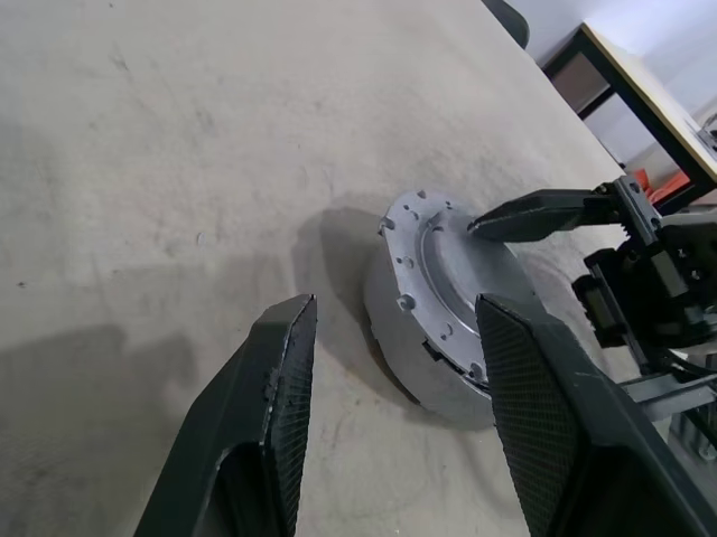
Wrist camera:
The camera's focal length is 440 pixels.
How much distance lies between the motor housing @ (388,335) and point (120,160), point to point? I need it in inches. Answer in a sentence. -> A string stretched from the motor housing @ (388,335) to point (120,160) would measure 4.3 inches.
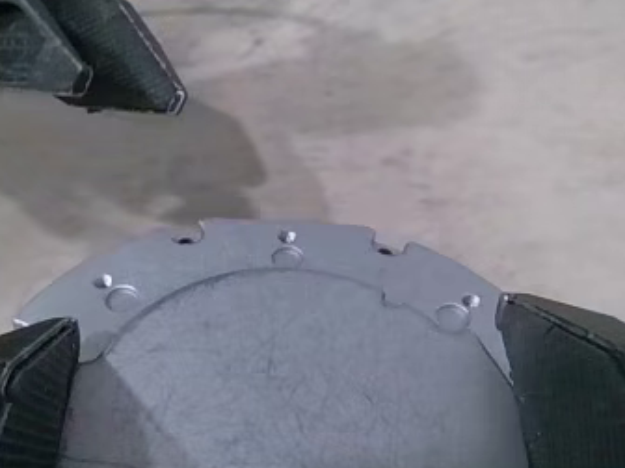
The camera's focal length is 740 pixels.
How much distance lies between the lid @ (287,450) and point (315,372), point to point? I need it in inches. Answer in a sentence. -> A string stretched from the lid @ (287,450) to point (315,372) would measure 0.5 inches.
